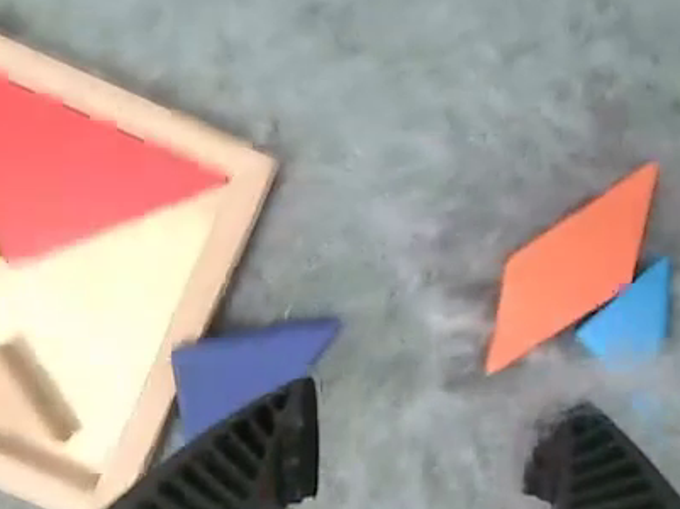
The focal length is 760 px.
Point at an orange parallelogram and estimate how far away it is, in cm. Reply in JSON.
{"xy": [575, 267], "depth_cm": 21.9}
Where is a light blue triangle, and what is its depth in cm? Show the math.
Location: (629, 314)
Edge pixels: (596, 357), (672, 291)
Apparent size = √((672 − 596)² + (357 − 291)²) = 101 px
Physical size ≈ 2.9 cm
Depth = focal length × physical size ÷ apparent size = 760 × 2.9 ÷ 101 = 21.8 cm
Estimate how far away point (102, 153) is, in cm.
21.8
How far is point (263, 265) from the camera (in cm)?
23.0
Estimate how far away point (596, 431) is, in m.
0.116
